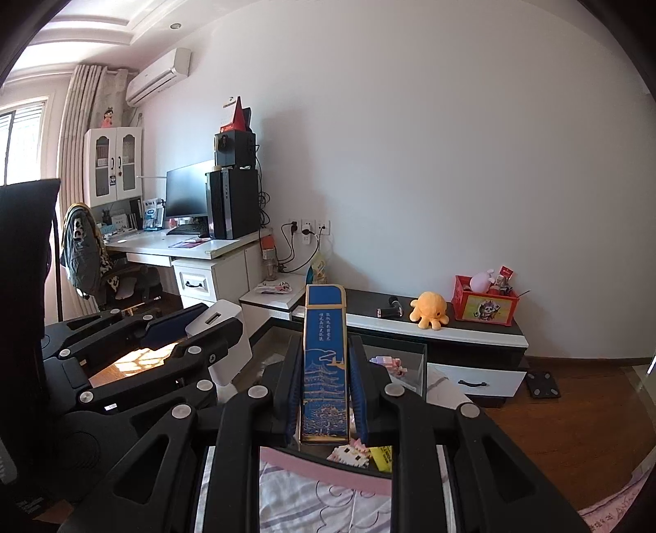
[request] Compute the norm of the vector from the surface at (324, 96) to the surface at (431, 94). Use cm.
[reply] ~59.1 cm
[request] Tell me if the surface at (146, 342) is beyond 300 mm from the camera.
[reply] No
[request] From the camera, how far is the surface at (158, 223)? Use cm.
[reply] ~177.6 cm
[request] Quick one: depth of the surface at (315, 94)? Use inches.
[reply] ~45.5 in
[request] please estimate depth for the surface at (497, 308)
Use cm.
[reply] ~102.8 cm
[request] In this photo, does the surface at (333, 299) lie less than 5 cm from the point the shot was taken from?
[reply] No
